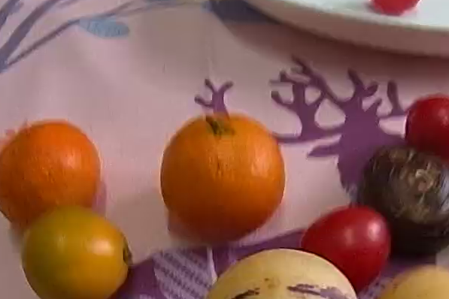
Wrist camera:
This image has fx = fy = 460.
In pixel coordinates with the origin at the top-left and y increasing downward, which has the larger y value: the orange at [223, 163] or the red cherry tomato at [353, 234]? The red cherry tomato.
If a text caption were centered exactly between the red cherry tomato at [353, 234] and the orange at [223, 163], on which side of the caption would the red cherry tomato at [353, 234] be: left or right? Right.
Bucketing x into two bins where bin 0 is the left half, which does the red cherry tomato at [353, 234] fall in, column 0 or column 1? Column 1.
